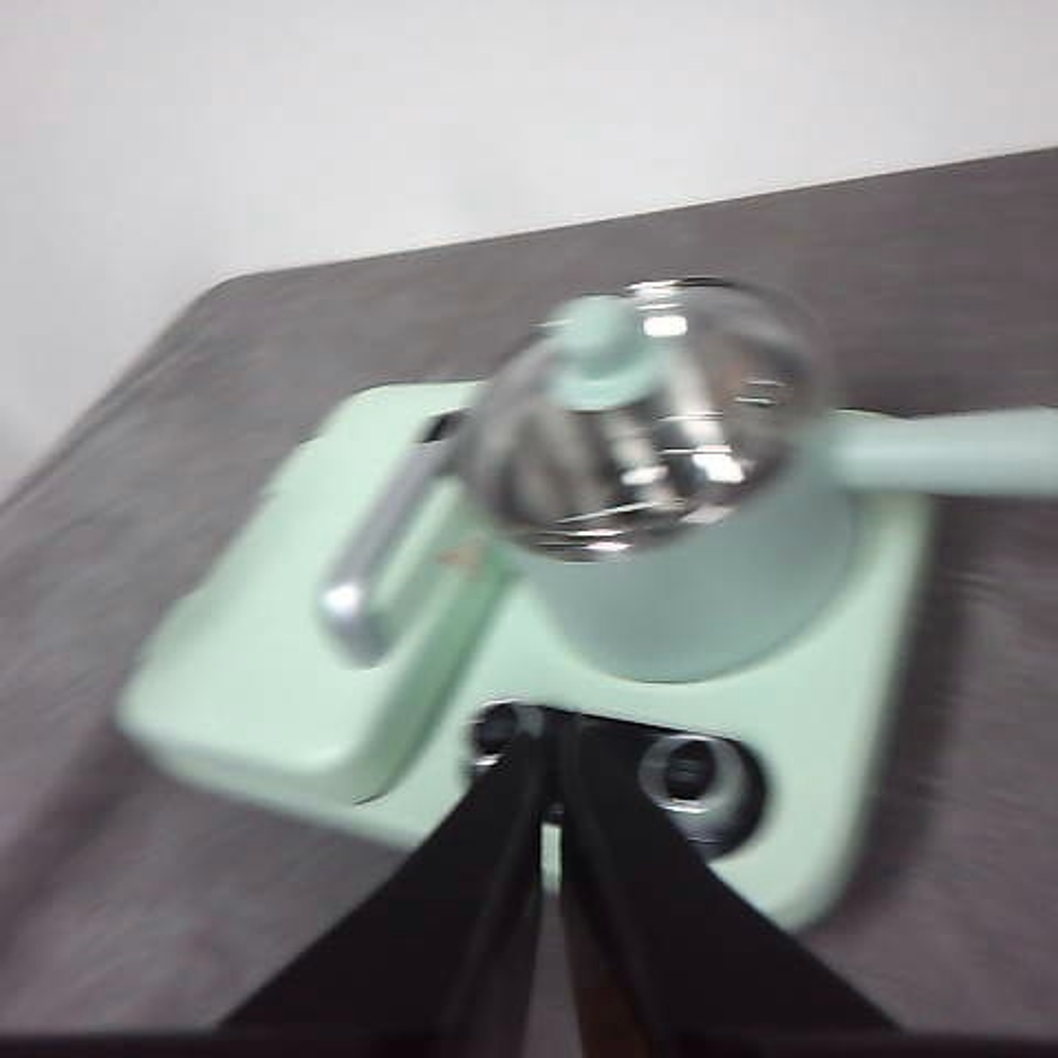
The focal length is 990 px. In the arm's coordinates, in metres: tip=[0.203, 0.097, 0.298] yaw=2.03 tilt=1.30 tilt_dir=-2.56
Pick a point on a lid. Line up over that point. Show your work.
Lid: at (657, 397)
Going straight down, the gripper lands: below the picture
Offset right in the picture ≈ -0.003 m
Offset up in the picture ≈ 0.256 m
Picture right, in the arm's axes = (cos(yaw), sin(yaw)) = (cos(2.03), sin(2.03)) = (-0.443, 0.896)
Picture up, in the arm's axes = (-sin(yaw), cos(yaw)) = (-0.896, -0.443)
Move = offset right × picture right + offset up × picture up = -0.003 × (-0.443, 0.896) + 0.256 × (-0.896, -0.443) = (-0.228, -0.116) m
Target = tip + move = (0.203, 0.097) + (-0.228, -0.116) = (-0.025, -0.019) m
Length of the move = √((-0.228)² + (-0.116)²) = 0.256 m
Lined up to begin with (within 0.02 m)? 0.256 ≥ 0.02, so no
